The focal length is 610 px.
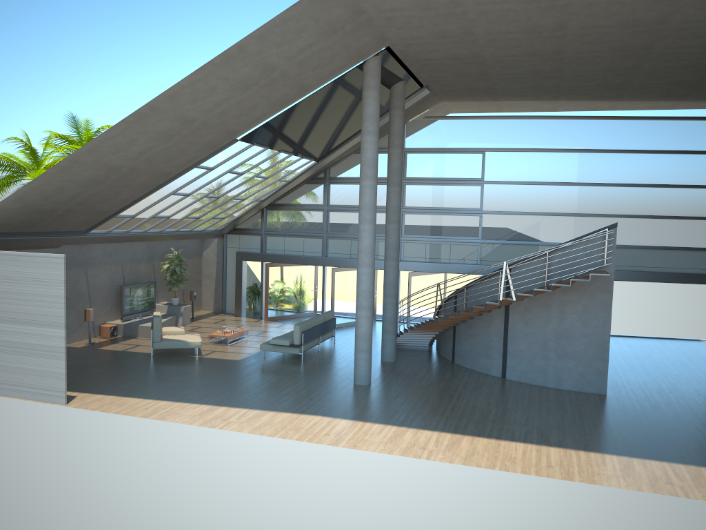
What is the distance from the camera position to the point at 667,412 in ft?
38.9

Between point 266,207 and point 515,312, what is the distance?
10186 mm

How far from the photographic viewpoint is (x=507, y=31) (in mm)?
11393

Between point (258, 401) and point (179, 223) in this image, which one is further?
point (179, 223)

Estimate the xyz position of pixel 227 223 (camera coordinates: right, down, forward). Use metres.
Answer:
(-4.22, -1.41, 20.60)

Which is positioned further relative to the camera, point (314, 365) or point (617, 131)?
point (617, 131)

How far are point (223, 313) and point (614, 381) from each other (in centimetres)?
1335

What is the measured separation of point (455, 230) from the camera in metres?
18.7

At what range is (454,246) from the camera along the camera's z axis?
737 inches

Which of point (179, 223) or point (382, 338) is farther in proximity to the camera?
point (179, 223)

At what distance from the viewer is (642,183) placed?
57.9 feet

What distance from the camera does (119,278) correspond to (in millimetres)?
18126

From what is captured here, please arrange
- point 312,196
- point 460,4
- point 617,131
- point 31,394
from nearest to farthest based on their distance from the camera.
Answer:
1. point 460,4
2. point 31,394
3. point 617,131
4. point 312,196

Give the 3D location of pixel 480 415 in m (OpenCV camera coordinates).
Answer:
(2.36, 2.78, 11.35)

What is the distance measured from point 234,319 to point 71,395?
9137mm

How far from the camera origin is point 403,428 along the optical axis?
10.5m

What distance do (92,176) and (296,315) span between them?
417 inches

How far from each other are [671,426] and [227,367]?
9.31m

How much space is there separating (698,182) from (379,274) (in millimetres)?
23592

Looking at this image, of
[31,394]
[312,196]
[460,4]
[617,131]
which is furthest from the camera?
[312,196]

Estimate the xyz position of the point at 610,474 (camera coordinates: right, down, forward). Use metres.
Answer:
(3.71, 3.02, 8.82)

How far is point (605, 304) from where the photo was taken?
12821 millimetres

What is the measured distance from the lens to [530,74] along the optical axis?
48.2ft
